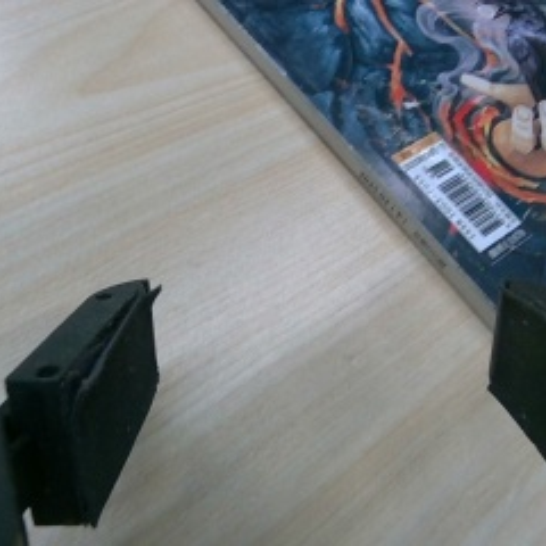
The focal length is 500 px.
Operator: Not the pixel distance, the real one: how far is the white barcode label at (433, 164) from the book at (535, 121)?
A: 0.05 meters
B: 0.35 meters
C: 0.09 meters
D: 0.18 meters
Robot: A: 0.05 meters
Operator: Give me the longest visible dimension of the white barcode label at (433, 164).
A: 0.04 meters
B: 0.02 meters
Robot: A: 0.04 meters
